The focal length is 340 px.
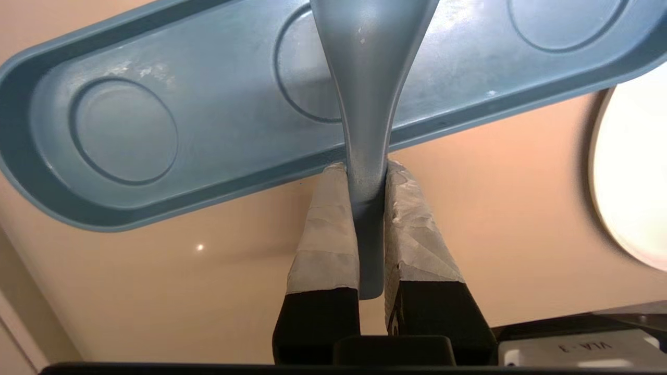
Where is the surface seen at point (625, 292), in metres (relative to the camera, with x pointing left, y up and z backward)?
(-0.256, -0.089, -0.294)

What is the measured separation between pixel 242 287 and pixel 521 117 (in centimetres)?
26.0

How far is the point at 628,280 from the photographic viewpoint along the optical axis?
0.290 m

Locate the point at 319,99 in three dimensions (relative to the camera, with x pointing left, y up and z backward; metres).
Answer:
(0.009, 0.058, -0.214)

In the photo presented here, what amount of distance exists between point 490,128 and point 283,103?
150 millimetres

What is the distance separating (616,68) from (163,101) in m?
0.274

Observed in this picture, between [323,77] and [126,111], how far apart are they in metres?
0.129

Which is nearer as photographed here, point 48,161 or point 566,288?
point 48,161

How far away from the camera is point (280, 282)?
29.2 cm

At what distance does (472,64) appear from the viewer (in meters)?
0.207

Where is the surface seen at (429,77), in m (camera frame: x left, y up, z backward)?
(-0.060, 0.071, -0.210)

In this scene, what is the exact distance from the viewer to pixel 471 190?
0.263 meters

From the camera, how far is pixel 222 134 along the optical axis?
222mm

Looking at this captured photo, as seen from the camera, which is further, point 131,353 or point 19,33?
point 131,353

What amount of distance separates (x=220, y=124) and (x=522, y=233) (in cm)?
24.7

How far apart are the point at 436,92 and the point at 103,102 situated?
0.212 meters

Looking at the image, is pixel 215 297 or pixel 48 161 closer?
pixel 48 161

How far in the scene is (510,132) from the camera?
0.247 metres

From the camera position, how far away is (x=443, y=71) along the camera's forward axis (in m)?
0.209

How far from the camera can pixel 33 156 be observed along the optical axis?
219 mm

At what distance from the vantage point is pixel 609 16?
7.74 inches
